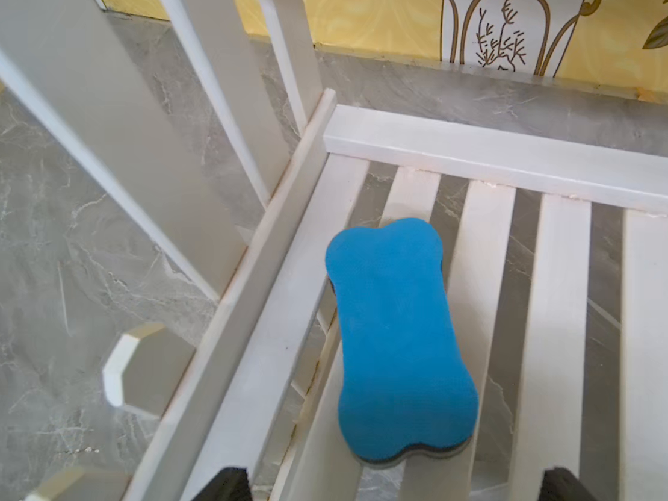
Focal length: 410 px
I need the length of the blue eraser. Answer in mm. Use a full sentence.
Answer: In the real world, the longest dimension of the blue eraser is about 68 mm.
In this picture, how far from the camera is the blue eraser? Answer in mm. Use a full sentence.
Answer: As far as I can tell, the blue eraser is 115 mm from the camera.
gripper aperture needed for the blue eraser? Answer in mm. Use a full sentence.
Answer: The span of the blue eraser from edge to edge is 34 mm.
